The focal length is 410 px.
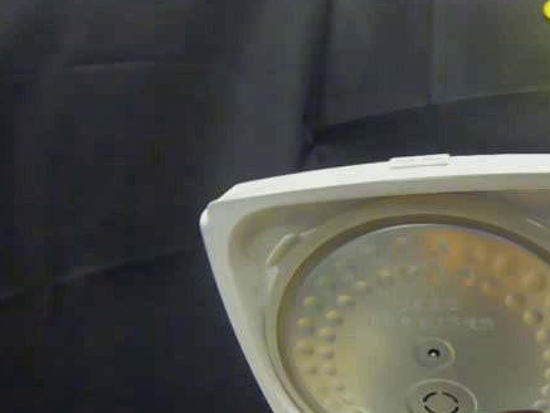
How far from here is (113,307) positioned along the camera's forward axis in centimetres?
84.5

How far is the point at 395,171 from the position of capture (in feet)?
0.491

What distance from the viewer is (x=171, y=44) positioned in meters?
0.887

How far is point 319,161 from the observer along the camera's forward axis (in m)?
0.814

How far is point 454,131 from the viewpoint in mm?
607

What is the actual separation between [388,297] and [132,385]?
0.886m

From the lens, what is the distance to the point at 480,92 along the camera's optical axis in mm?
573

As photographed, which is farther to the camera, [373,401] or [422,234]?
[373,401]

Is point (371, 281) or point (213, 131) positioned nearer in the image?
point (371, 281)

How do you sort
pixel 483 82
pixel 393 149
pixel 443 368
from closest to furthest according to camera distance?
pixel 443 368, pixel 483 82, pixel 393 149

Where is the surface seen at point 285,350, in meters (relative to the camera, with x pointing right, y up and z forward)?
(0.002, -0.080, 0.193)

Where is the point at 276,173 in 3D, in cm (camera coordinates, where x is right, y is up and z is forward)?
(0.0, 7.8, 85.0)

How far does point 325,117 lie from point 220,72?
301 mm

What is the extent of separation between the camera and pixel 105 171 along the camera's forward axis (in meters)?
0.851

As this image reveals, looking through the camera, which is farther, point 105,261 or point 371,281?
point 105,261

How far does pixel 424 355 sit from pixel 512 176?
10.1cm

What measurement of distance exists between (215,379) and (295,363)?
72.4 cm

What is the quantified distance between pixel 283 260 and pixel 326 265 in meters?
0.021

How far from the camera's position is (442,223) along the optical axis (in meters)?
0.142

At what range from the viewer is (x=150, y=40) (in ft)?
2.862

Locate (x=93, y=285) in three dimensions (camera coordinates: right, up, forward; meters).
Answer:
(-0.425, -0.164, 0.839)

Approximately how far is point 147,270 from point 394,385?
0.784 m

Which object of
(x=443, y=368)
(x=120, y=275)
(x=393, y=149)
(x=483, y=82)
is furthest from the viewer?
(x=120, y=275)
